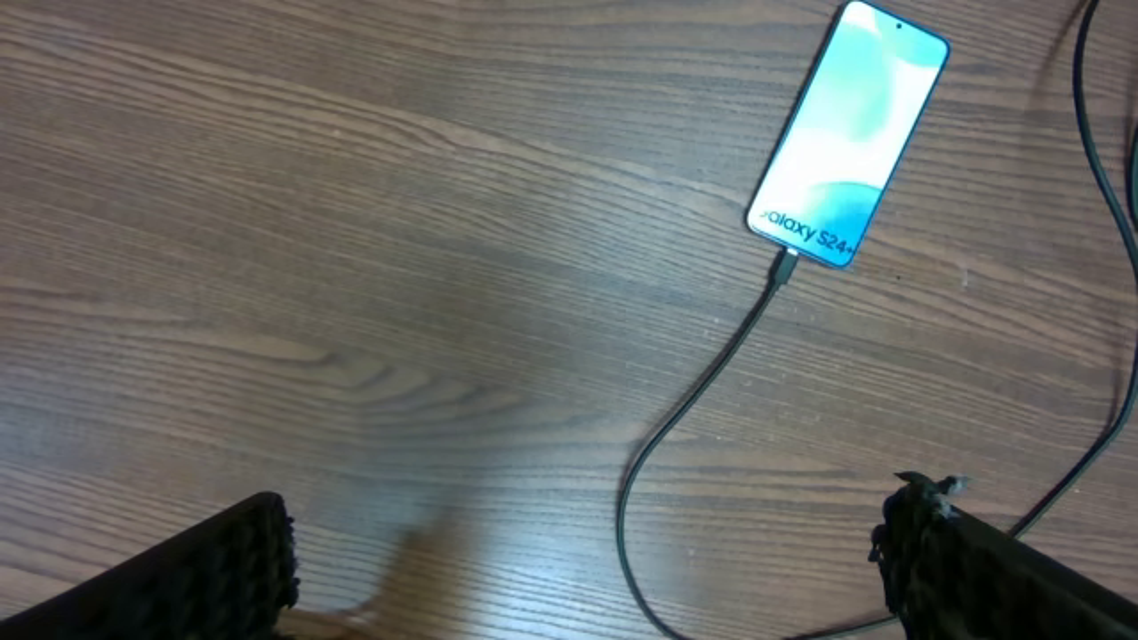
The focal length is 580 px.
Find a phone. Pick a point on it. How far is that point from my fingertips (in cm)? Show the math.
Where the fingertips would meet: pixel (564, 526), depth: about 9.5 cm
Phone: pixel (875, 77), depth: about 36.2 cm
Ahead = object depth - fingertip depth = 36.2 - 9.5 = 26.7 cm
Right of the fingertips: about 19.4 cm
Down from the fingertips: about -18.8 cm
Total distance = sqrt(ahead^2 + right^2 + down^2) = sqrt(26.7^2 + 19.4^2 + (-18.8)^2) = 38.0 cm
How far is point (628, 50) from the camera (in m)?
0.364
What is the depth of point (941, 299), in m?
0.387
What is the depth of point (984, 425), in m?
0.397
